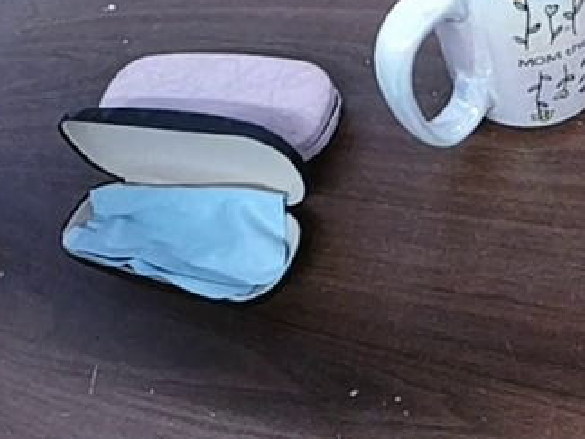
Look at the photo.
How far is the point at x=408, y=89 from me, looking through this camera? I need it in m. 0.237 m.
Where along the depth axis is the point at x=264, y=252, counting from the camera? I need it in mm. 317 mm.
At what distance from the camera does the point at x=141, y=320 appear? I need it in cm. 34.8 cm.
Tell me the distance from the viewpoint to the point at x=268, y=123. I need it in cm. 32.2 cm.
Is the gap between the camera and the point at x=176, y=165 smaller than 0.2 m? No.
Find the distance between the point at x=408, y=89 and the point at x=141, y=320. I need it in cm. 20.6 cm.
